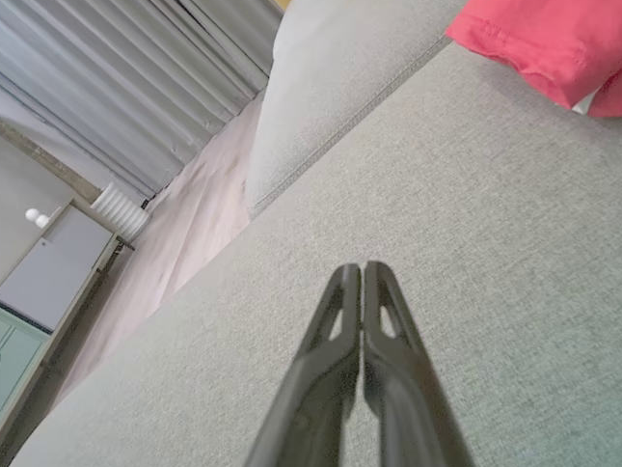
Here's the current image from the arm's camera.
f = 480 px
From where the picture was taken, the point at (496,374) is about 16.4 cm away.
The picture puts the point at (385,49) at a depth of 61.6 cm.
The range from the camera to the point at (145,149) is 402.1 cm.
